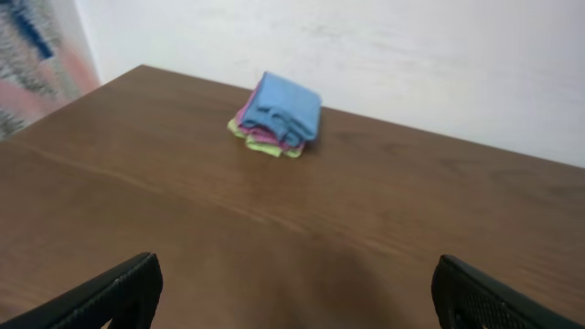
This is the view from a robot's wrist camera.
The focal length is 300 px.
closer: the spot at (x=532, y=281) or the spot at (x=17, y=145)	the spot at (x=532, y=281)
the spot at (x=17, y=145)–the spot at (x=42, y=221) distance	18.8 centimetres
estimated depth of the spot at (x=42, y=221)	36.9 centimetres
